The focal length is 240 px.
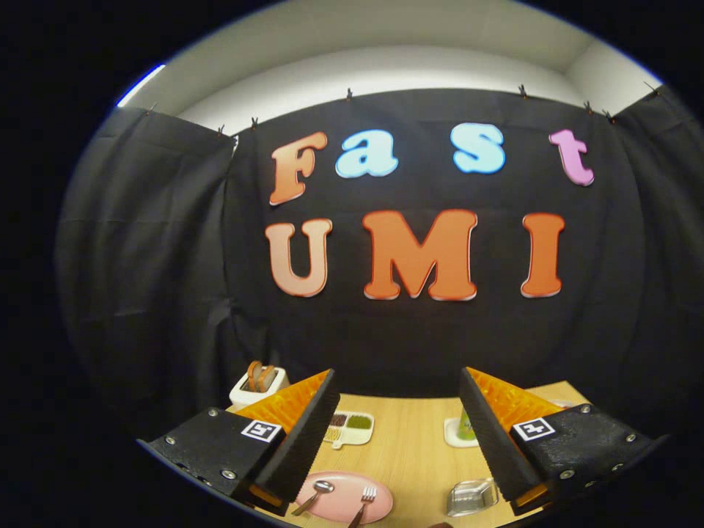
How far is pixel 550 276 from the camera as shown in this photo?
1.855 ft

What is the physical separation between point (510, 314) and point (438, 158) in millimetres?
624

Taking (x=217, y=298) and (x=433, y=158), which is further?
(x=217, y=298)

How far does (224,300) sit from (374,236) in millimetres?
744

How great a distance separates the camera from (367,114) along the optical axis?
73.0cm

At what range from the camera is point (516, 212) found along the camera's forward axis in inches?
23.19

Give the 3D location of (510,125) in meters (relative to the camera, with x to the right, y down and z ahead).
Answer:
(0.496, -0.558, 0.548)

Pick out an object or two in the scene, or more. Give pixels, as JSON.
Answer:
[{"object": "light wooden counter", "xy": [410, 455]}]

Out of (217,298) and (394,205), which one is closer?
(394,205)

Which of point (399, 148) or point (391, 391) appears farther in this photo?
point (391, 391)

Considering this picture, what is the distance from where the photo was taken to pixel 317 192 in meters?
0.82

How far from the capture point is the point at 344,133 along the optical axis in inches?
30.21

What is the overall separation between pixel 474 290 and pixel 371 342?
0.41m

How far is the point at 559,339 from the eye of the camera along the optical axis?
55.9cm

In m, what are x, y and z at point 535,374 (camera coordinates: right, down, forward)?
(0.648, 0.470, 0.596)

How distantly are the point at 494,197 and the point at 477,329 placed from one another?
488 millimetres

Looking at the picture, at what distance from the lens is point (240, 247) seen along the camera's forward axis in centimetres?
98.9

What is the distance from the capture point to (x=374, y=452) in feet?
1.30
